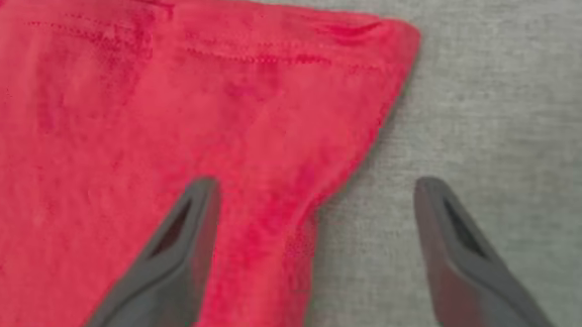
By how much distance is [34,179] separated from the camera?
0.605ft

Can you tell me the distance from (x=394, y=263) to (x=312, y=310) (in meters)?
0.028

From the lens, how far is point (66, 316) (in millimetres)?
166

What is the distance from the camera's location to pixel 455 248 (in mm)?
86

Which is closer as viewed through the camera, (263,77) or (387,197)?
(387,197)

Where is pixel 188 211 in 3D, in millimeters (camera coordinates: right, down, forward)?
(-20, 9, 96)

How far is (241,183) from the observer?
164mm

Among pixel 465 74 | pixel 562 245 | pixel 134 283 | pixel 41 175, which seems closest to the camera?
pixel 134 283

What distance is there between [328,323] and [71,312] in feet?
0.285

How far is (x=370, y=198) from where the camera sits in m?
0.153

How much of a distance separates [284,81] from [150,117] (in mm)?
51

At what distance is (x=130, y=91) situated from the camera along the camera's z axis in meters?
0.185

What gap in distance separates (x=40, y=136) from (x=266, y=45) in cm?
9.2

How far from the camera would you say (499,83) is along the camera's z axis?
0.153 metres

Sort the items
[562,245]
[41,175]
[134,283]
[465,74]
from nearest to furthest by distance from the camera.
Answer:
[134,283], [562,245], [465,74], [41,175]

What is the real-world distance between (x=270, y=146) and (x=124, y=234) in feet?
0.189

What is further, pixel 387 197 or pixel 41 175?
pixel 41 175

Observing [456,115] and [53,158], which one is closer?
[456,115]

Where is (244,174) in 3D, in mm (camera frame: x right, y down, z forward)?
(-16, 3, 165)

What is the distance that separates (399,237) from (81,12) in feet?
0.500

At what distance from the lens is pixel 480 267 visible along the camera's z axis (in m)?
0.082

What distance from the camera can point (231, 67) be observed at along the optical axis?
0.178m

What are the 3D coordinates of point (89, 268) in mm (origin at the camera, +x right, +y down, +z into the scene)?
(-68, 36, 169)
